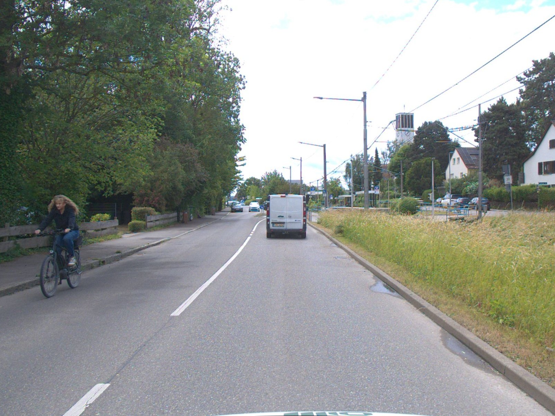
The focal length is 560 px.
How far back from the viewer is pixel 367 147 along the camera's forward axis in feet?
132

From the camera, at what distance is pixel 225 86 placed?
52.2 metres

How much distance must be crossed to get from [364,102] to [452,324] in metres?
34.7

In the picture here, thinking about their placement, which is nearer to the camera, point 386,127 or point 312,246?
point 312,246

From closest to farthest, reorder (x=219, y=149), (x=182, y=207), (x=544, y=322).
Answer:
(x=544, y=322) → (x=182, y=207) → (x=219, y=149)

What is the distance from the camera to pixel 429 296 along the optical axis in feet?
28.4

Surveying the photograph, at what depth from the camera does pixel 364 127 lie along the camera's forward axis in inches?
1584

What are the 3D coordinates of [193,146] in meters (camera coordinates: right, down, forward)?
(-6.31, -4.43, 42.56)

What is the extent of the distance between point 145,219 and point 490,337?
28.9 m

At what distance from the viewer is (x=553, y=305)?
5.99 metres

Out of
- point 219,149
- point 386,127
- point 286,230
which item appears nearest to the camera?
point 286,230

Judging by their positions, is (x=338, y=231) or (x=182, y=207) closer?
(x=338, y=231)

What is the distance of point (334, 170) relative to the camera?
7544 cm

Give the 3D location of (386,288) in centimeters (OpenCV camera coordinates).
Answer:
(202, 143, 1035)

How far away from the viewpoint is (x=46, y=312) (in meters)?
8.49

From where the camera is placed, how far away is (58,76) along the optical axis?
19.3m

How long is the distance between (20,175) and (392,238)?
1056cm

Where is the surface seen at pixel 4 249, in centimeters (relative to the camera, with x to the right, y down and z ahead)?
(-723, 105, 1515)

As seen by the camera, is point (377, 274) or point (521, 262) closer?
point (521, 262)

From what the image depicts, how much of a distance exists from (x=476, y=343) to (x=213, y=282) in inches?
240

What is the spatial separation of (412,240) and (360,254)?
231 cm

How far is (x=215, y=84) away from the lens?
49566mm

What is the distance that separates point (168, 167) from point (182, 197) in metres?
5.32
